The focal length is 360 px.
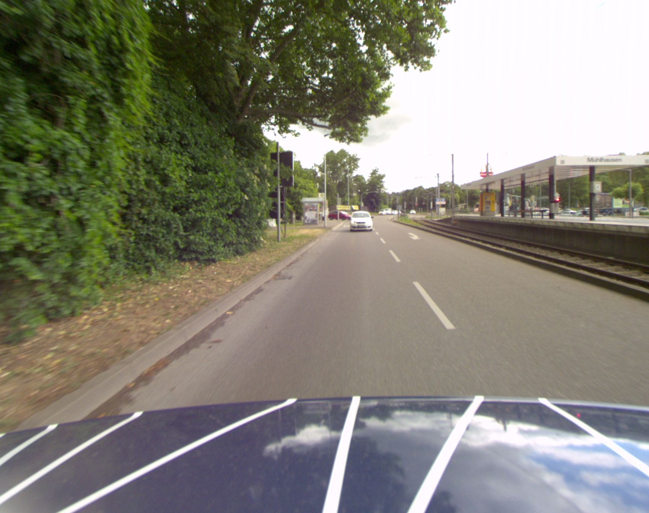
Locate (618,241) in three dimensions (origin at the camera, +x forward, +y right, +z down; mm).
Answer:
(11139, 9734, -487)

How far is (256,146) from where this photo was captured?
12934 millimetres

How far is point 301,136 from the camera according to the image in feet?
67.2

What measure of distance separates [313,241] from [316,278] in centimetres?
874

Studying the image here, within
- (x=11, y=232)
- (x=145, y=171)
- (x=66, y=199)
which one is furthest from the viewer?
(x=145, y=171)

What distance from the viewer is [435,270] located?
9507 millimetres

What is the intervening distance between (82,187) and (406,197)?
173 ft

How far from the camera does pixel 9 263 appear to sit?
3.78 m

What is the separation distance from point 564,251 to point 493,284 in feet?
28.1

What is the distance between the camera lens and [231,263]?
10831mm

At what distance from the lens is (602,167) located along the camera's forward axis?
546 inches

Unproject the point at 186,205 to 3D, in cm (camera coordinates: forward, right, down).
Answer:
(815, -293, -115)

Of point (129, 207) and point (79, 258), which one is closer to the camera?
point (79, 258)

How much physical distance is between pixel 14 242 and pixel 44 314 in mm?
868

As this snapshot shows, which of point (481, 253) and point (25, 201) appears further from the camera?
point (481, 253)

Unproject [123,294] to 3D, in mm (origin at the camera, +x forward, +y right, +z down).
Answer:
(6716, -3389, 605)

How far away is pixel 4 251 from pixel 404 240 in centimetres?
1625

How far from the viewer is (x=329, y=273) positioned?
9857mm

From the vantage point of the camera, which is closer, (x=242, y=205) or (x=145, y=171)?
(x=145, y=171)

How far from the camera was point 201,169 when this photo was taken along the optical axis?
8.82 m

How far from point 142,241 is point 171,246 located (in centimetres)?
92

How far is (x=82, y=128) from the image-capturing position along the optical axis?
442cm

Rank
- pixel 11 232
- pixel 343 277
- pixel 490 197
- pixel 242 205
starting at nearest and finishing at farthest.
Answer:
pixel 11 232 → pixel 343 277 → pixel 242 205 → pixel 490 197
